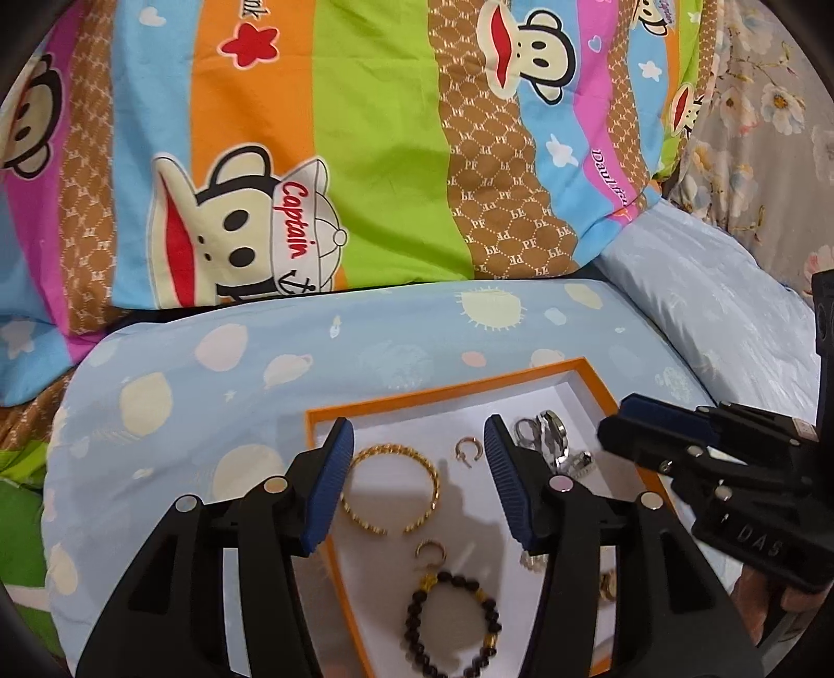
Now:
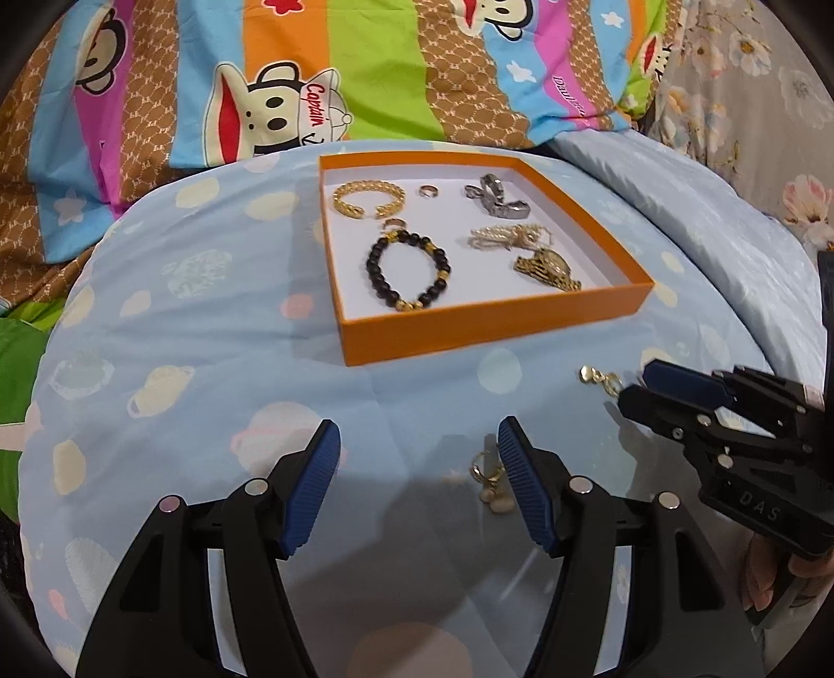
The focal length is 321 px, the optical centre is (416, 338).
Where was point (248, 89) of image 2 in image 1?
[197, 200]
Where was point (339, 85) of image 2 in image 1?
[327, 187]
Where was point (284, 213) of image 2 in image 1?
hidden
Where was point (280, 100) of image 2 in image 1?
[244, 216]
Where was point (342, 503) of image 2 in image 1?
out of view
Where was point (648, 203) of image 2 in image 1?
[704, 365]
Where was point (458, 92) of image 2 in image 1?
[489, 189]
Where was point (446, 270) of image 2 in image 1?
[496, 631]
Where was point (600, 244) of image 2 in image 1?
hidden
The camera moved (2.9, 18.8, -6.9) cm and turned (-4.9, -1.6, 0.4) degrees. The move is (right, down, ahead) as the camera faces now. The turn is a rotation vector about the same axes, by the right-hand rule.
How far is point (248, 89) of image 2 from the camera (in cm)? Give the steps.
Same point in image 1: (197, 200)
Lens distortion: too large to triangulate
Depth ≈ 28.3 cm
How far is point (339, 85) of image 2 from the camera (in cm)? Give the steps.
Same point in image 1: (327, 187)
Lens distortion: too large to triangulate
Depth ≈ 34.4 cm
